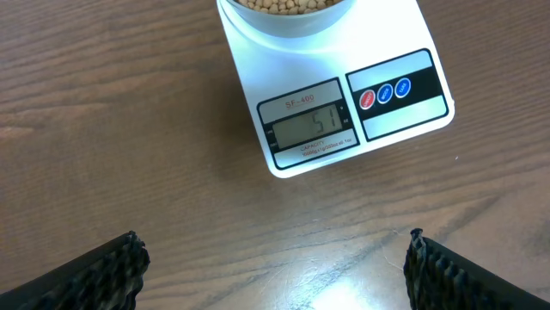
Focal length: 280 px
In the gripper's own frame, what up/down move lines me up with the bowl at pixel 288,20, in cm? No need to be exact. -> Up by 7 cm.
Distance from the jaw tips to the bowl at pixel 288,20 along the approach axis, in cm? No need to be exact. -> 12 cm.
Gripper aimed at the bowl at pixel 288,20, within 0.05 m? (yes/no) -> No.
